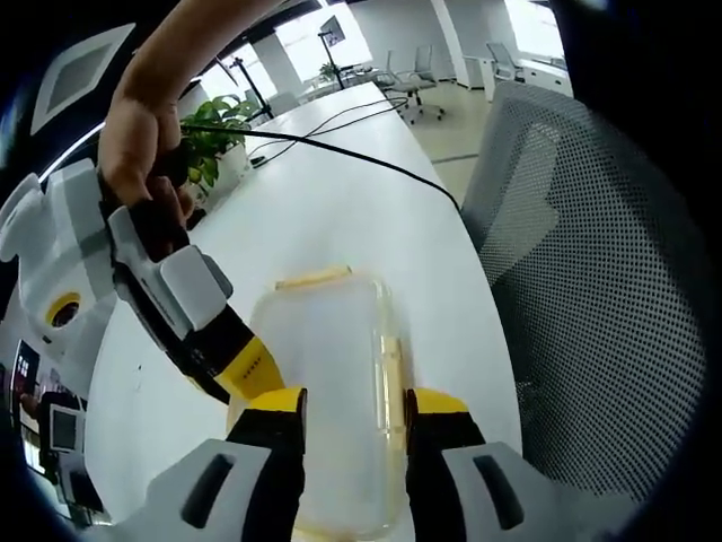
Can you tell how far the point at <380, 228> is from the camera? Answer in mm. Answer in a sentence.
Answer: The point at <380, 228> sits about 286 mm away.
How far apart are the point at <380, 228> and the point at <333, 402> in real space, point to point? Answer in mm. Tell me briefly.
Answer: Somewhere around 202 mm.
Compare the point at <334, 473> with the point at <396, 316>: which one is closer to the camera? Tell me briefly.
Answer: the point at <334, 473>
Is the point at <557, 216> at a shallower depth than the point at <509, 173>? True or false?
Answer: true
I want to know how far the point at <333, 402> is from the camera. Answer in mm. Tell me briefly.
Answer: 182 mm from the camera.
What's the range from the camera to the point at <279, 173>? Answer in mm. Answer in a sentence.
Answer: The point at <279, 173> sits about 533 mm away.
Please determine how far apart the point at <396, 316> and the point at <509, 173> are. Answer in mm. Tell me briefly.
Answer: Roughly 181 mm.
